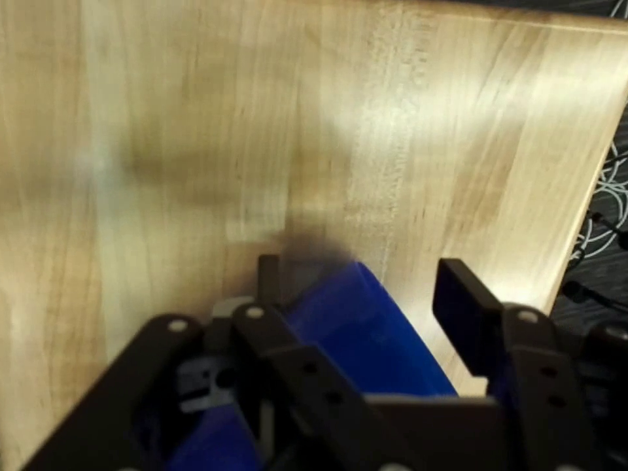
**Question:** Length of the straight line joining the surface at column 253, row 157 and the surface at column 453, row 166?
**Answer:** 91 millimetres

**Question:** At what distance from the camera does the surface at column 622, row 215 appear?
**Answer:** 1632 millimetres

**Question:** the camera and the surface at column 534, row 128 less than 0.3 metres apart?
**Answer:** yes

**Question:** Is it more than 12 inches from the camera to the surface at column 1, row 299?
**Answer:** no

